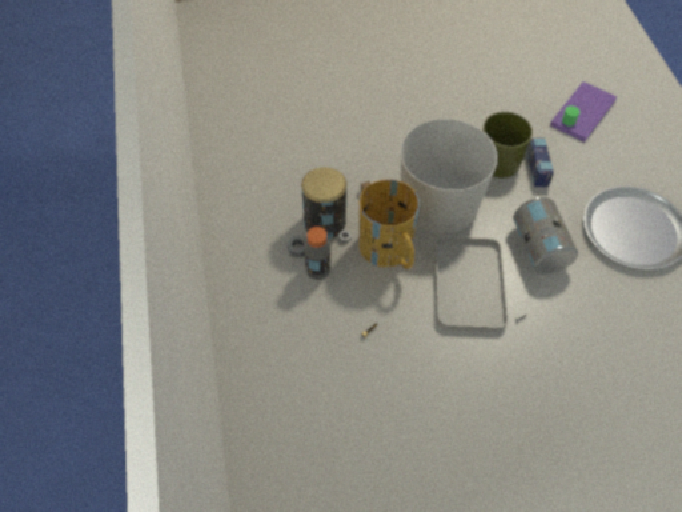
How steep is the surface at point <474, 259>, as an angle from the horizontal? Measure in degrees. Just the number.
0
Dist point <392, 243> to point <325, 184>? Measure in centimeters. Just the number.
14.3
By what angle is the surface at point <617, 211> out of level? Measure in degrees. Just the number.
0
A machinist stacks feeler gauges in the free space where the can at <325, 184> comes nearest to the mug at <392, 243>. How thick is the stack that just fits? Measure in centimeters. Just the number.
2.9
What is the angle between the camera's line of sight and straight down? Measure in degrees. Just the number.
34
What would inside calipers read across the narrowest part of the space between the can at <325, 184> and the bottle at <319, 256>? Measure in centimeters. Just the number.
3.6
